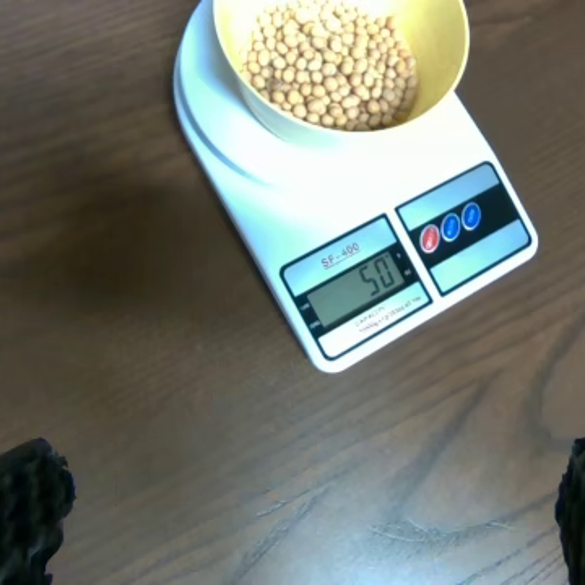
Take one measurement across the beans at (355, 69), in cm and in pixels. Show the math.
Real size ≈ 9.0 cm
Edge pixels: (251, 40), (418, 87)
Apparent size = √((418 − 251)² + (87 − 40)²) = 173 px
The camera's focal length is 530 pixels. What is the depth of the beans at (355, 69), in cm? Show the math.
Distance from the camera = focal length × real size / apparent size = 530 × 9.0 / 173 = 27.6 cm
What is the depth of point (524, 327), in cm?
30.9
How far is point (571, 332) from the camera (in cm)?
31.4
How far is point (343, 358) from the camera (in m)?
0.274
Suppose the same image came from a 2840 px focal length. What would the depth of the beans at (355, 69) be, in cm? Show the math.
Distance from the camera = focal length × real size / apparent size = 2840 × 9.0 / 173 = 147.7 cm
